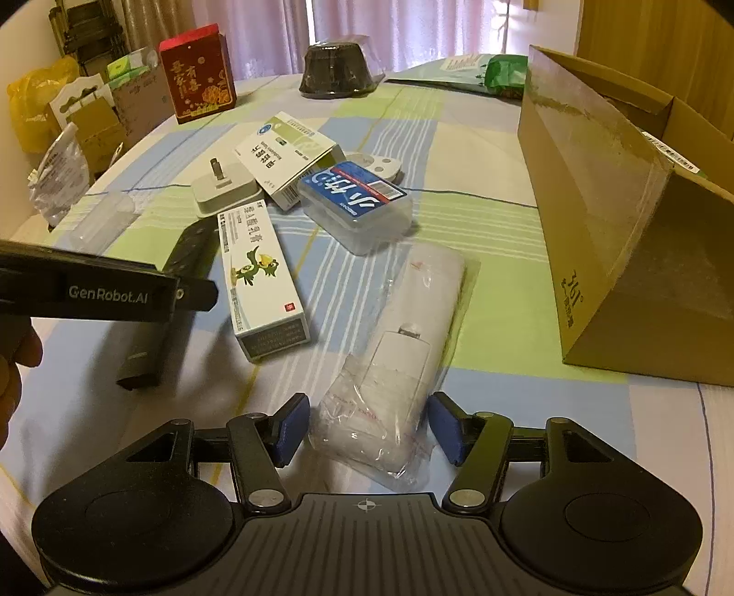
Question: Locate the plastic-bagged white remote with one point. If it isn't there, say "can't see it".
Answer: column 404, row 348

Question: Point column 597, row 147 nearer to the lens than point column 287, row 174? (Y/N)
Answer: Y

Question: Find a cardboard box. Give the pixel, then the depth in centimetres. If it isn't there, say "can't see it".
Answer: column 610, row 201, 12.6 cm

